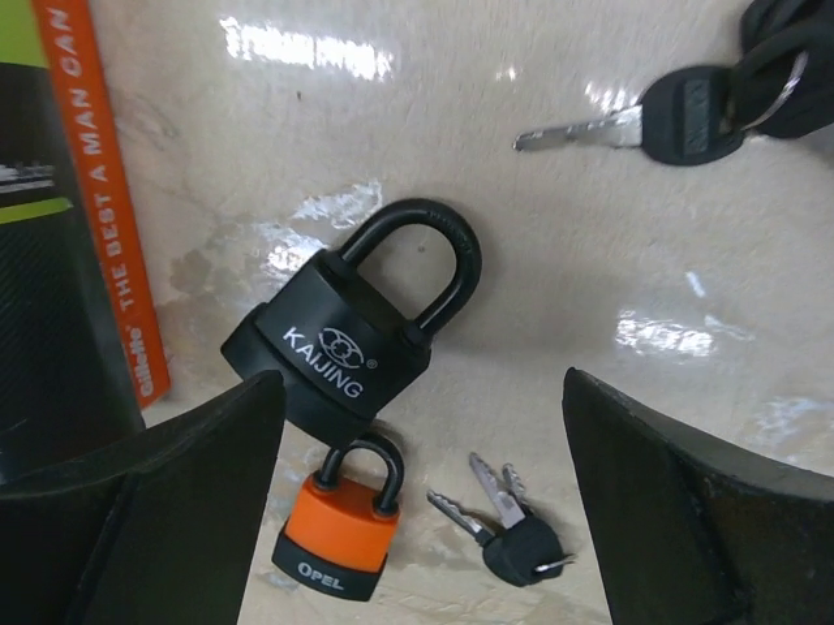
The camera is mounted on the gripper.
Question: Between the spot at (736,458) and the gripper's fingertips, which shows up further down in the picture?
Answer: The spot at (736,458).

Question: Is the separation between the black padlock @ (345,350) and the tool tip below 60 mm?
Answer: Yes.

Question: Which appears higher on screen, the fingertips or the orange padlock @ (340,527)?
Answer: The fingertips.

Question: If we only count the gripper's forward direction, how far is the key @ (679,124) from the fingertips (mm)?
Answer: 52

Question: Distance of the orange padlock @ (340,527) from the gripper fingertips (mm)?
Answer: 89

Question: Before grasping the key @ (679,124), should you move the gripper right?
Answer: Yes.

